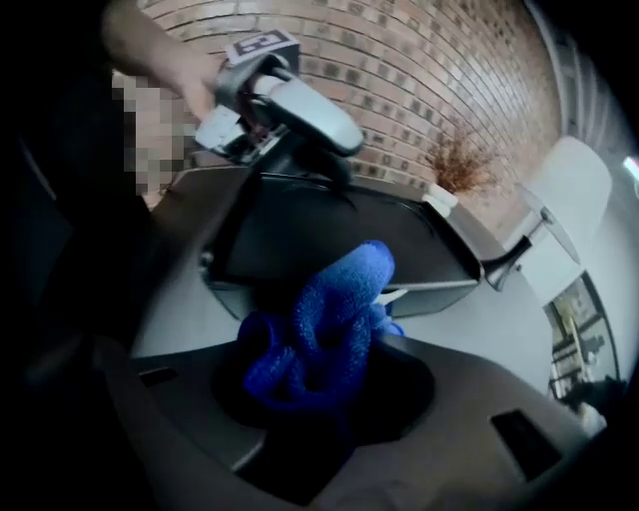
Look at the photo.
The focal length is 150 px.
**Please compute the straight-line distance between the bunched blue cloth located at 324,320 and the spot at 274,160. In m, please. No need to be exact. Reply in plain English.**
distance from the bunched blue cloth located at 324,320 to the spot at 274,160 is roughly 0.18 metres

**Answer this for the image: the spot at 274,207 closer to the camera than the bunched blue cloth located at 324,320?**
no

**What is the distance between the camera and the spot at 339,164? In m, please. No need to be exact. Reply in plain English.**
From the viewpoint of this photo, the spot at 339,164 is 0.16 metres away.

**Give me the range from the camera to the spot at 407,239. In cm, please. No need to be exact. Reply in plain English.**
Along the camera's viewing axis, the spot at 407,239 is 14 centimetres out.

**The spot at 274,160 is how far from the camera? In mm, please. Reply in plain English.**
The spot at 274,160 appears at a camera distance of 156 millimetres.

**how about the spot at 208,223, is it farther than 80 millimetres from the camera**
yes

